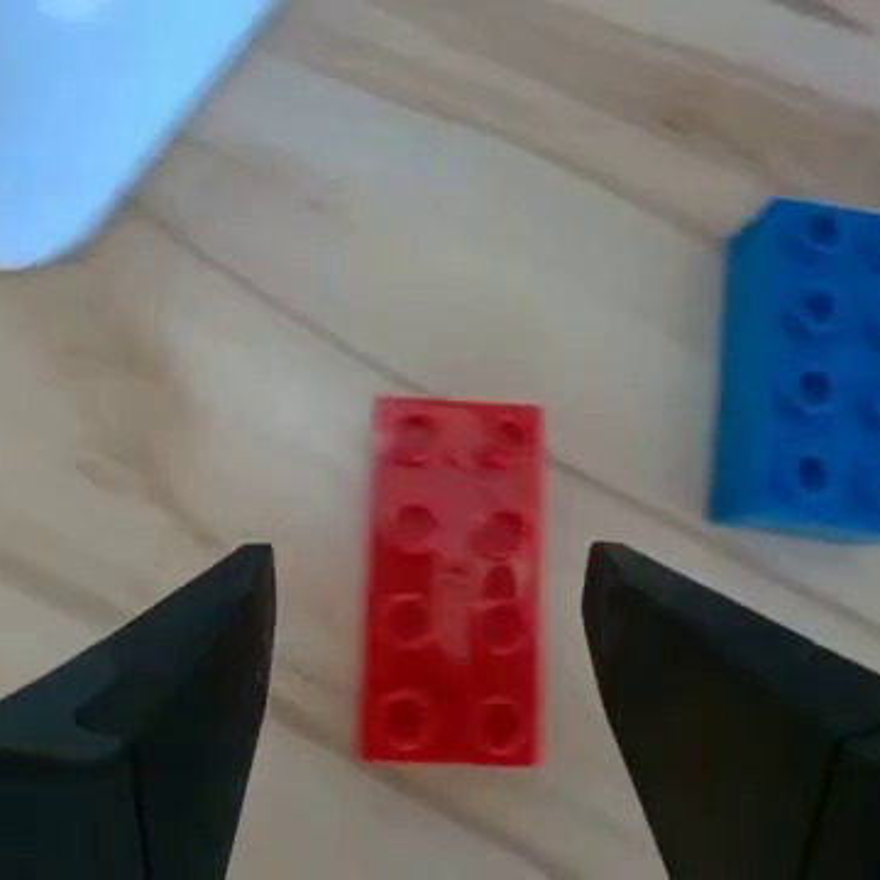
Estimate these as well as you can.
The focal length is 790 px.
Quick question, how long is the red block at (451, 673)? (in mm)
Estimated 62 mm.
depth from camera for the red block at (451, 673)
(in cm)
Looks like 13.5 cm.
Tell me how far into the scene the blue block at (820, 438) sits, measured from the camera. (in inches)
Roughly 5.7 in from the viewpoint.
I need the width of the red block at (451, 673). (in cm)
Maybe 2.9 cm.
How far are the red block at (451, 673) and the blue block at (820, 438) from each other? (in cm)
Just about 8.1 cm.
